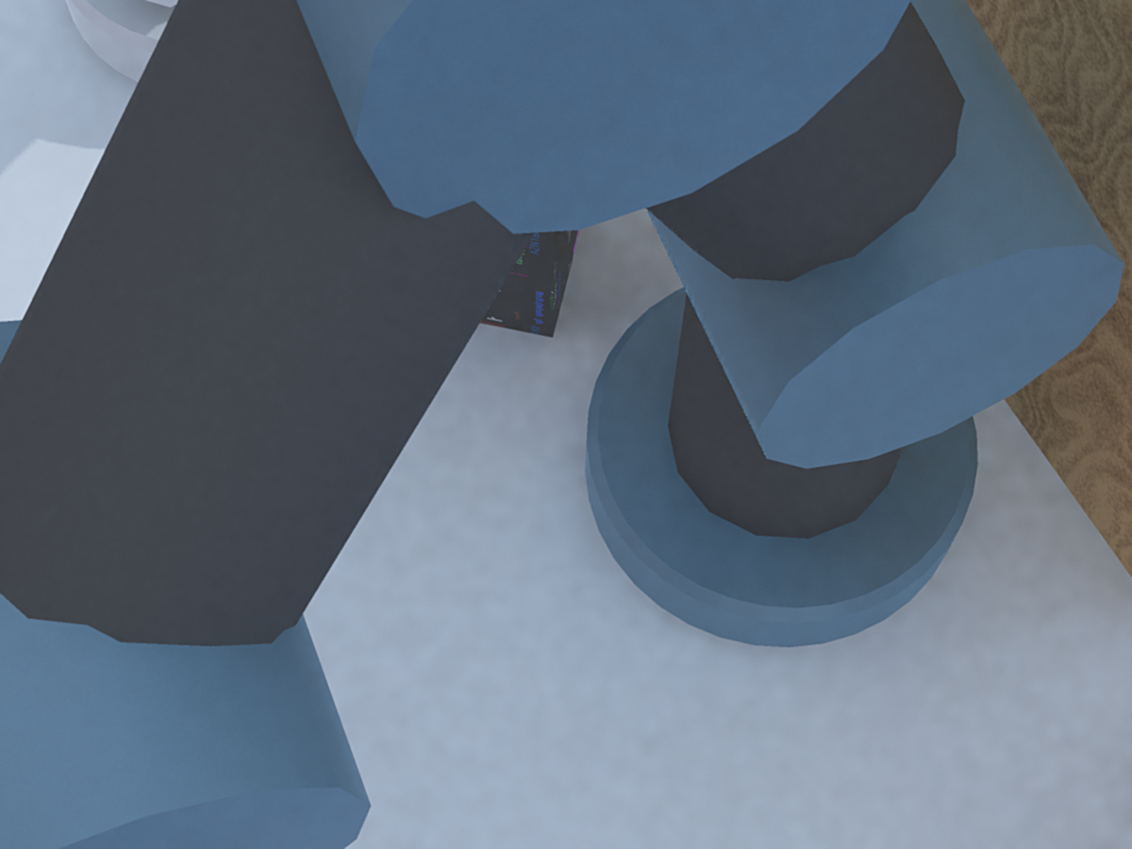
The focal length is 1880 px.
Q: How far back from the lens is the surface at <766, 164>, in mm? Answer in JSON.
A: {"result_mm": 418}
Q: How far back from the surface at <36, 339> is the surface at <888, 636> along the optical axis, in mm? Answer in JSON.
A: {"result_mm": 309}
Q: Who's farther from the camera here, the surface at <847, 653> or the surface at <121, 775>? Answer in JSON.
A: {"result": "surface at <847, 653>"}
